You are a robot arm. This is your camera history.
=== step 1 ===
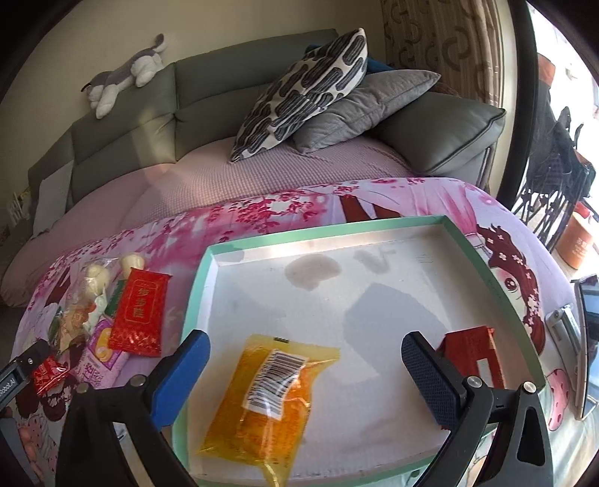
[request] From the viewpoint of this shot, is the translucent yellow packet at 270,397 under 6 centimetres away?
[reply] no
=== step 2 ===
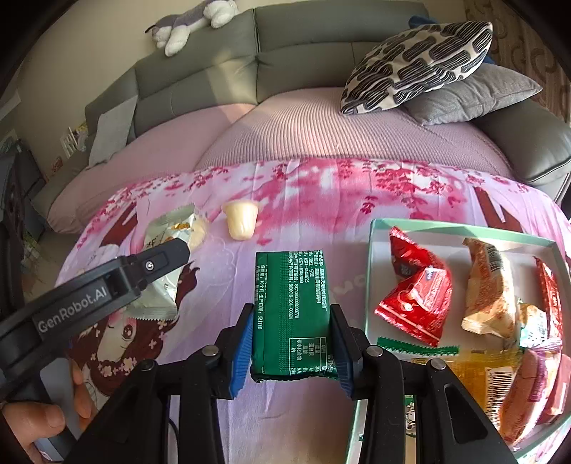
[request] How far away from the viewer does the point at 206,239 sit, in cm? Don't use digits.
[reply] twenty-six centimetres
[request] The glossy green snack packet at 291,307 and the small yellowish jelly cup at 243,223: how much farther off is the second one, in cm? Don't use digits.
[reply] thirteen centimetres
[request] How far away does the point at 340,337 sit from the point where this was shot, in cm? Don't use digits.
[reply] nine centimetres
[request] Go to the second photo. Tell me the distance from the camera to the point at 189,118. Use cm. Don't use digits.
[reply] sixty-nine centimetres
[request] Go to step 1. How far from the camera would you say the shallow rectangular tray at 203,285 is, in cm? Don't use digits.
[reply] twenty-two centimetres
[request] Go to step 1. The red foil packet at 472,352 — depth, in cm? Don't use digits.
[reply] thirteen centimetres
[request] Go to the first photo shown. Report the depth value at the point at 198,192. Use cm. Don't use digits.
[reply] forty-three centimetres
